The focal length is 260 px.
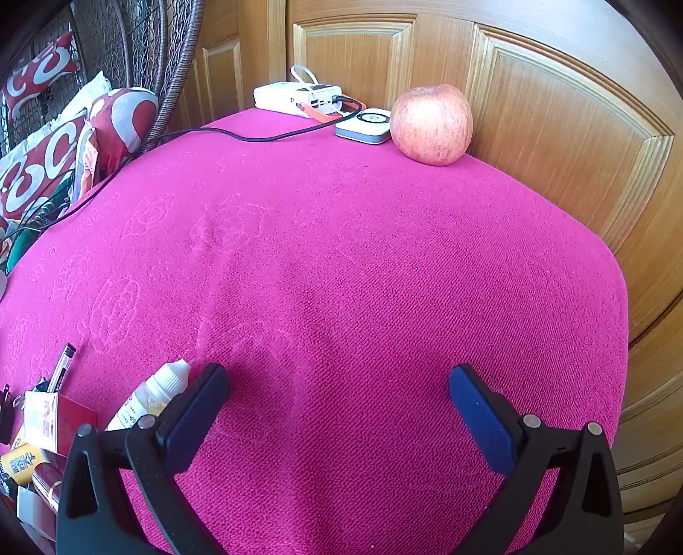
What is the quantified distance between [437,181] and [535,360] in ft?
0.561

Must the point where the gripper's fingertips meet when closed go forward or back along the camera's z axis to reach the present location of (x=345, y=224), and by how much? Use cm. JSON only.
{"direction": "forward", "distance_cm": 4.8}

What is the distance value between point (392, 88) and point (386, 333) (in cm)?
33.1

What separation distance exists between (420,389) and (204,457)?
0.105 metres

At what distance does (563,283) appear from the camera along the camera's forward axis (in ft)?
0.480

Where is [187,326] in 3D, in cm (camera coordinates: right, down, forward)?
(-8.5, 2.1, 13.0)

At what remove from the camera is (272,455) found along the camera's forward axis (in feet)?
0.309

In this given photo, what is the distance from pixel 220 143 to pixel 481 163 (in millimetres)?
317

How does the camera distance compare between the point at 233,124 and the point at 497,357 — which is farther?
the point at 233,124

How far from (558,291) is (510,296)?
0.171 feet

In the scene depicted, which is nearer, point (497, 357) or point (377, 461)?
point (377, 461)

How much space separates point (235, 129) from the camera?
30.4cm

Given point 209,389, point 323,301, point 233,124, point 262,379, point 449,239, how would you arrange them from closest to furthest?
point 209,389 < point 262,379 < point 323,301 < point 449,239 < point 233,124

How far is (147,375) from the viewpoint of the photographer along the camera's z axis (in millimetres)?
110

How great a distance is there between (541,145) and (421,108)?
0.482 ft

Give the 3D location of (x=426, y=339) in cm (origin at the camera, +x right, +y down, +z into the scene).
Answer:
(4.5, 2.6, 12.8)

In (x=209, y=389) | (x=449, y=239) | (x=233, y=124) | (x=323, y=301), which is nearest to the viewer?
(x=209, y=389)

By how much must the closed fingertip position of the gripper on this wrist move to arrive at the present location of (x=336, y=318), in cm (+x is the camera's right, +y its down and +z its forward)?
(-0.2, -2.1, 0.6)

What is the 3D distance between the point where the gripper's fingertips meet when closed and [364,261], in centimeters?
6.2

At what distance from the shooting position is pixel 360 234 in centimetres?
17.1

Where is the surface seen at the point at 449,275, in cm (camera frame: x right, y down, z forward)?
(6.8, -0.8, 15.2)

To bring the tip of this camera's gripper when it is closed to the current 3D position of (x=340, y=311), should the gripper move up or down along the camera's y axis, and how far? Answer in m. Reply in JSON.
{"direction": "up", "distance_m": 0.024}

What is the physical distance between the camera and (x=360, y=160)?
231 mm

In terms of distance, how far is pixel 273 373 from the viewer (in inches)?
4.61

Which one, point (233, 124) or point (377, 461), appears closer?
point (377, 461)

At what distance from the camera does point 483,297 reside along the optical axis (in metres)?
0.142

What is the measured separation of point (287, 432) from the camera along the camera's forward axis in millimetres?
101
